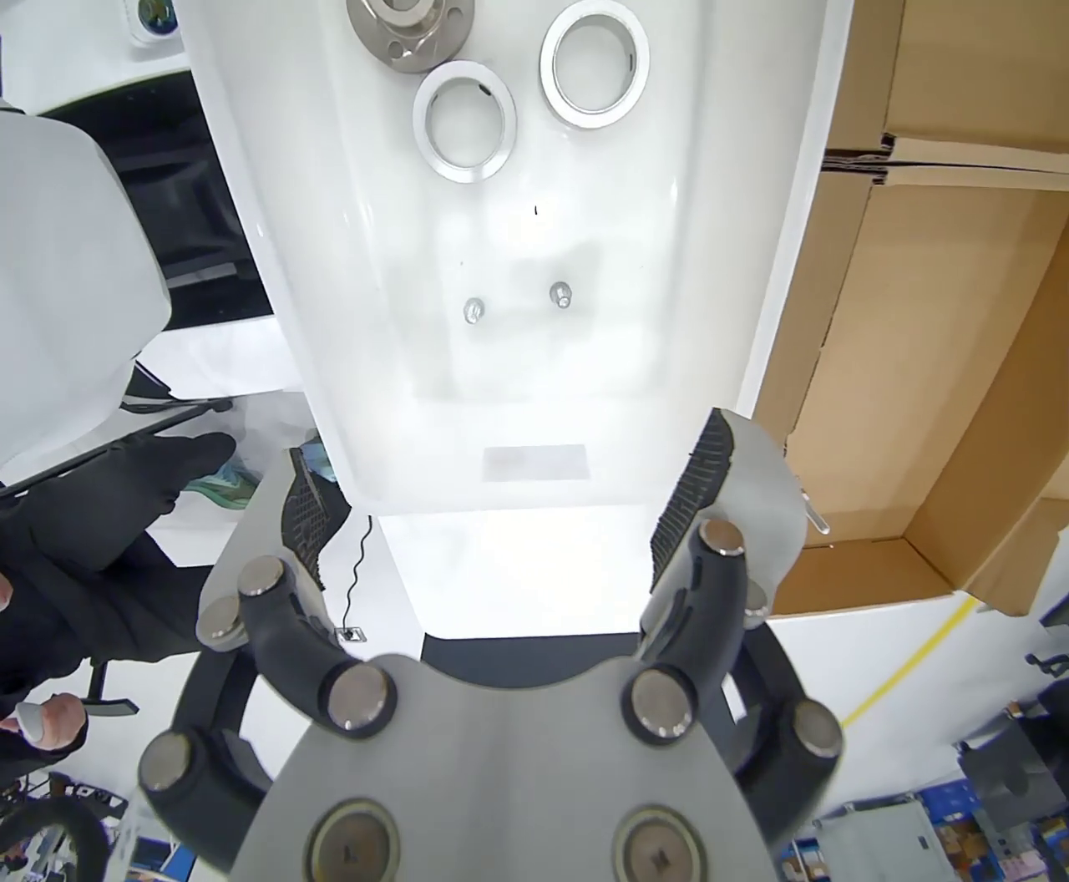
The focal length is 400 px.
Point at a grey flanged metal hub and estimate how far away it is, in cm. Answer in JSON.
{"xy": [410, 24], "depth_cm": 15.6}
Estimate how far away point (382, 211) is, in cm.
21.8
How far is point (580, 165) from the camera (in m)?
0.202
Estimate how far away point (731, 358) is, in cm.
25.9
